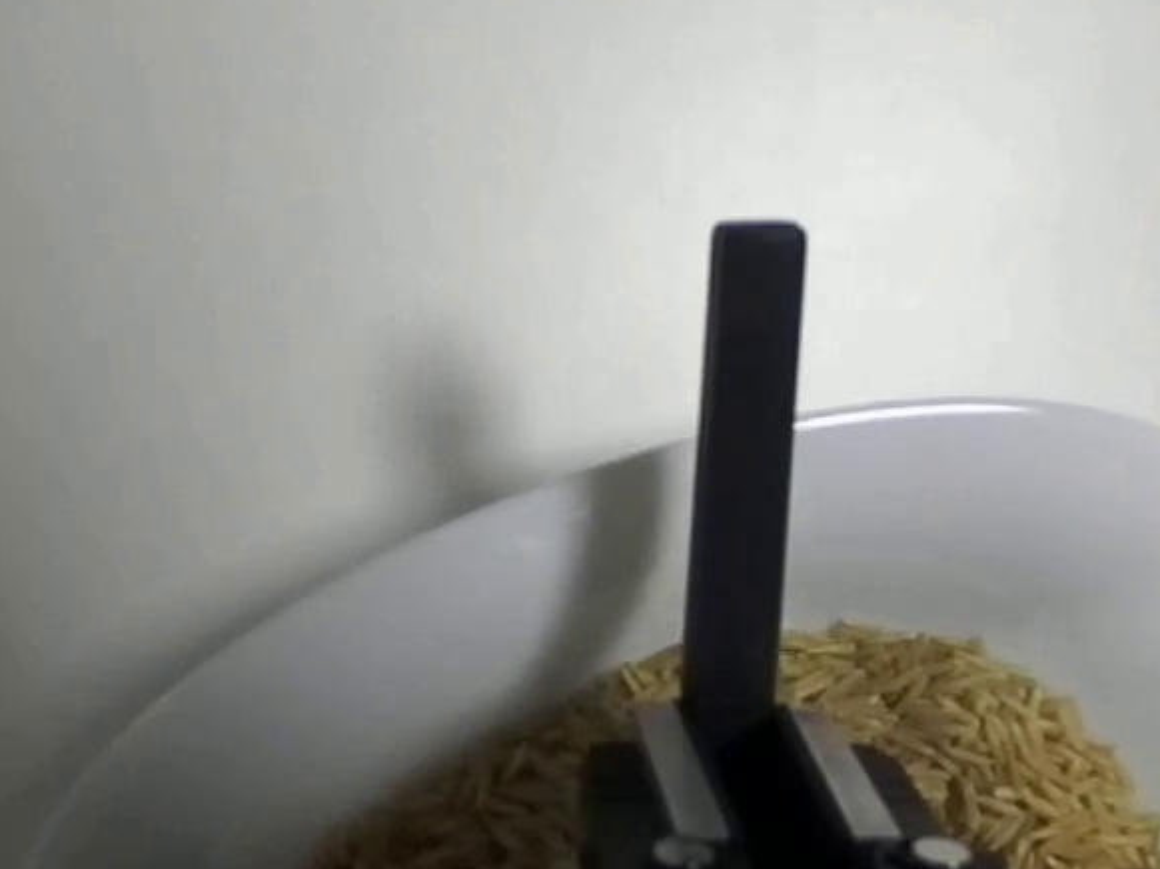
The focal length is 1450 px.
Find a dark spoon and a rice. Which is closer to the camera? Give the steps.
Dark spoon: pixel (743, 428), depth ≈ 15.5 cm
Rice: pixel (989, 746), depth ≈ 21.7 cm
Compare the depths: 15.5 < 21.7
Closer to the camera: dark spoon
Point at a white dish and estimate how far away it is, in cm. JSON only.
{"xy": [1133, 478], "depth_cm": 20.3}
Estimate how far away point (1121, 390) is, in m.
0.233
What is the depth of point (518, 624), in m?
0.212
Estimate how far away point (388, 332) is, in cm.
21.6
